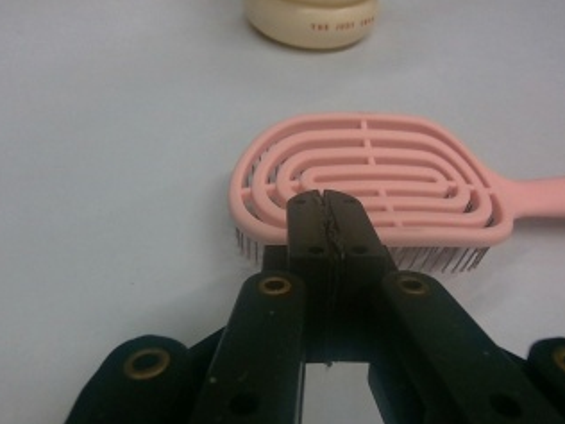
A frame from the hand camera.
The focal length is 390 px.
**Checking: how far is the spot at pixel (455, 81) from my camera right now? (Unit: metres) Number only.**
0.267

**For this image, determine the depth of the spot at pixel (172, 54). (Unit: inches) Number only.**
10.2

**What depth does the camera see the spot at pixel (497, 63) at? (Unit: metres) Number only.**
0.287

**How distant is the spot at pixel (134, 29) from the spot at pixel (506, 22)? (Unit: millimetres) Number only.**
310

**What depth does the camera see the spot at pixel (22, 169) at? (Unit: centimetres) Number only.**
18.5

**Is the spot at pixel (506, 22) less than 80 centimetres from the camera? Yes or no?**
Yes.

